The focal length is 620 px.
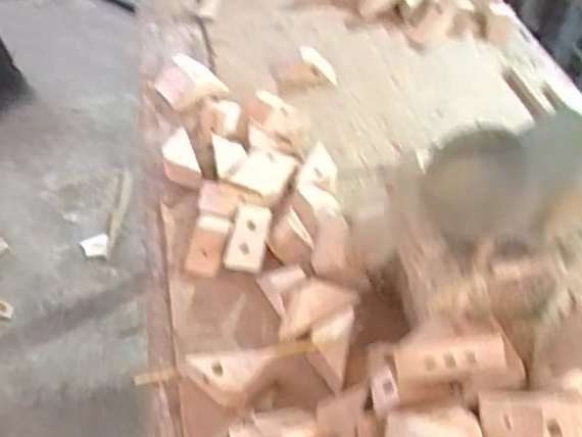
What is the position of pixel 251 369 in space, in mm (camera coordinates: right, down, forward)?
(-35, 135, 554)

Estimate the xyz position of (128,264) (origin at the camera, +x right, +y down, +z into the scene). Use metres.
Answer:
(-0.456, 0.130, 1.729)

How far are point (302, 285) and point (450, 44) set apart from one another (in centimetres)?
61.9

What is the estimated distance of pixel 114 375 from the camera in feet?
4.914

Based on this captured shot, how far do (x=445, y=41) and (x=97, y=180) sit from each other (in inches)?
52.78

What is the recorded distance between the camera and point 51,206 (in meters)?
1.978

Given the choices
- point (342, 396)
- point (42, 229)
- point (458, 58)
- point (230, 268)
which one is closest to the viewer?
point (342, 396)

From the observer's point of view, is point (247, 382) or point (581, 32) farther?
point (581, 32)

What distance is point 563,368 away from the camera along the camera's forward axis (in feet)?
1.619

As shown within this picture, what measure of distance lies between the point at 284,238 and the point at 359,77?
0.478 m

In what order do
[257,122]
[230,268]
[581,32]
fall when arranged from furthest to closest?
[581,32] > [257,122] > [230,268]

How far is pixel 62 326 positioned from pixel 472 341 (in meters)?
1.342

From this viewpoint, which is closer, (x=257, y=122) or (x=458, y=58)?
(x=257, y=122)

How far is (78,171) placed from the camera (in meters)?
2.055

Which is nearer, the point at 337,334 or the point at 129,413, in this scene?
the point at 337,334

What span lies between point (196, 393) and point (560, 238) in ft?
1.163

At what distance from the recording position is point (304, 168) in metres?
0.741

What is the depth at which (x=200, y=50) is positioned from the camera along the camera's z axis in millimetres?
1020

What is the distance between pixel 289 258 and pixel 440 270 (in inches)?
7.93

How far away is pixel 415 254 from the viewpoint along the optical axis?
51.7cm

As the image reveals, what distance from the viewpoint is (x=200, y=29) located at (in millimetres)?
1037

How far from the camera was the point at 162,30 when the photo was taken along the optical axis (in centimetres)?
103.8

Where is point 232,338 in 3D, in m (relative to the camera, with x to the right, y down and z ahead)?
(-0.057, 0.116, 0.596)
